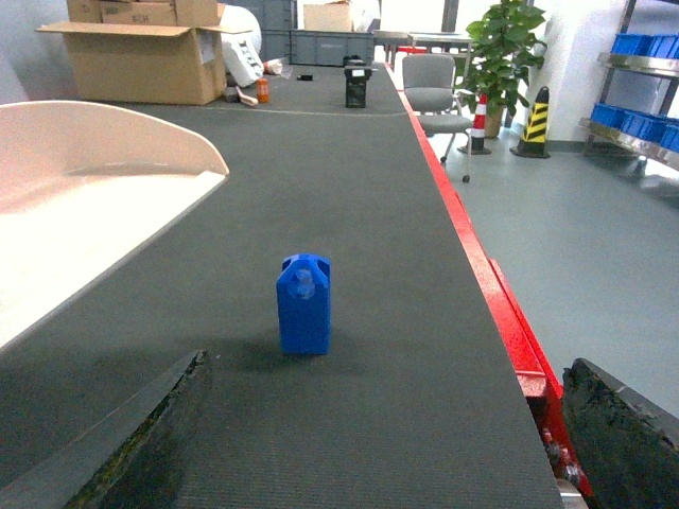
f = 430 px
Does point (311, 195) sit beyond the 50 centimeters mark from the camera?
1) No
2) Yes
2)
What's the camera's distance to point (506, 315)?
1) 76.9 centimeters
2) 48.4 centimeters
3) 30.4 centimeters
2)
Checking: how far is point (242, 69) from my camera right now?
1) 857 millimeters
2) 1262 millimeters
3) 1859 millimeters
3)
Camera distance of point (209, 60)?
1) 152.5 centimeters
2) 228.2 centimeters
1)
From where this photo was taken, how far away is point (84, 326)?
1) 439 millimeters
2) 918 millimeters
1)
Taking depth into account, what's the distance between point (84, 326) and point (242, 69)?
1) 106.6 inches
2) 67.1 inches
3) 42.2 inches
2)
